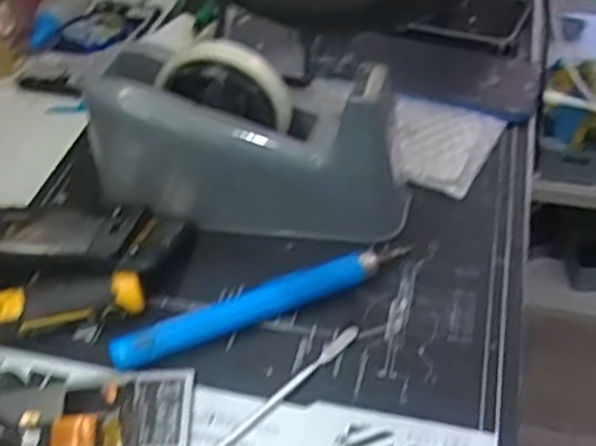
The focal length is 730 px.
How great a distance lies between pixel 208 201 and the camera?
0.471 metres

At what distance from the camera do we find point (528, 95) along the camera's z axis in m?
0.547

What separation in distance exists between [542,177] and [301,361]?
0.870 meters

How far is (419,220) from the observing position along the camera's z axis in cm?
47.6

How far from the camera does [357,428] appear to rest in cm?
37.4

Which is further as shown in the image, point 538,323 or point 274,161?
point 538,323

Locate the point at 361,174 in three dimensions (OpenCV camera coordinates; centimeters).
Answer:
(3.9, -3.0, 44.4)

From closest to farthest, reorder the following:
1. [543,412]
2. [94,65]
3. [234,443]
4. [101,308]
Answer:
[234,443] < [101,308] < [94,65] < [543,412]

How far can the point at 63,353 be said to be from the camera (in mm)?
419

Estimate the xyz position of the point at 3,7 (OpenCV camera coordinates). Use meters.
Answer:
(-0.242, -0.178, 0.592)

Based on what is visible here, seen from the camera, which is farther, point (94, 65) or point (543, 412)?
point (543, 412)

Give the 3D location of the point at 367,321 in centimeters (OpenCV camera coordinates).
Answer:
(4.0, 5.7, 42.6)

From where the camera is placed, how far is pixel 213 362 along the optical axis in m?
0.407

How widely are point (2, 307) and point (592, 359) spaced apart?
3.734ft

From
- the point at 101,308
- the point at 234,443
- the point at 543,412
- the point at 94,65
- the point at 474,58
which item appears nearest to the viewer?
the point at 234,443

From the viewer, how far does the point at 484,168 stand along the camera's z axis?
0.519 meters

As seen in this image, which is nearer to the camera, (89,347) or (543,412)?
(89,347)

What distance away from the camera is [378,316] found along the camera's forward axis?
42.9 centimetres

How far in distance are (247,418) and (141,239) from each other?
0.419 feet

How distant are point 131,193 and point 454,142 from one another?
8.93 inches

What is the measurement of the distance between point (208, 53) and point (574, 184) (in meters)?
0.887

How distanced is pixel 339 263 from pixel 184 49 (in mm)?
158

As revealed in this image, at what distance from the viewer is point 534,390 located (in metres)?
1.257
